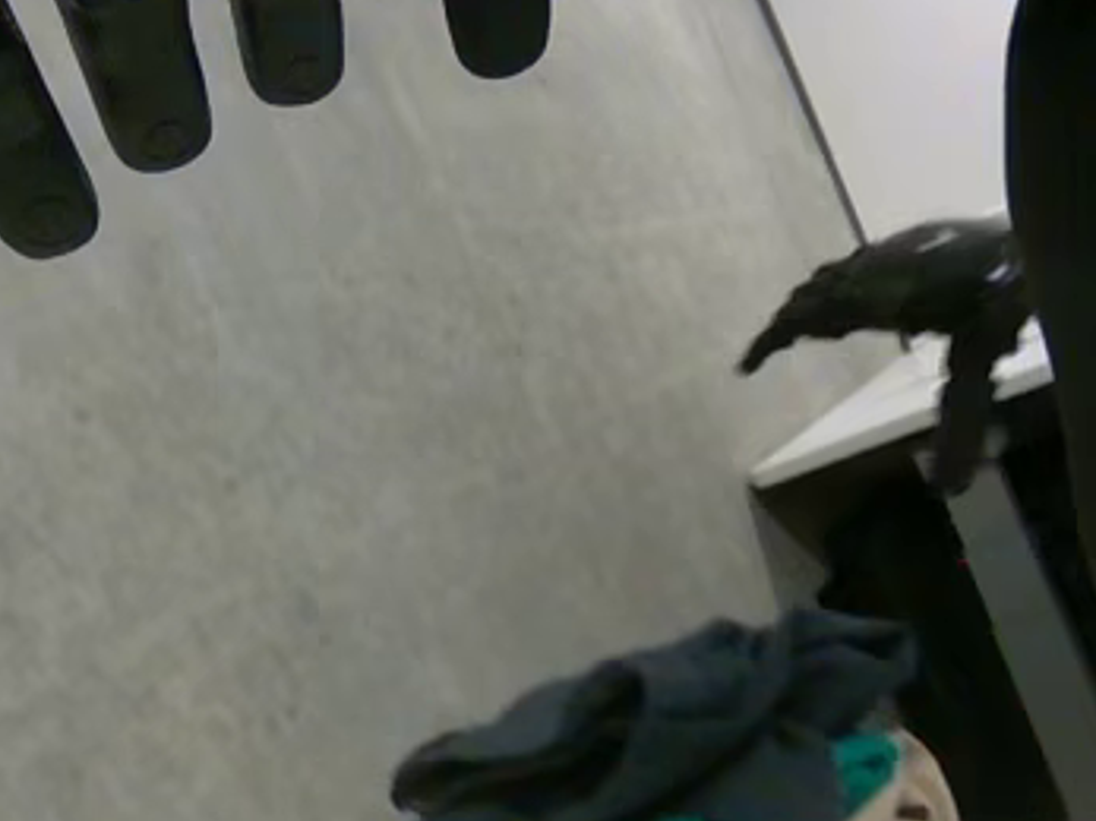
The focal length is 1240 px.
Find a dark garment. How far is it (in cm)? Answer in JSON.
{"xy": [705, 727], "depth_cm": 51.7}
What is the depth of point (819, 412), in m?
2.133
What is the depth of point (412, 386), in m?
1.185
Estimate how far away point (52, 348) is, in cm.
85.4
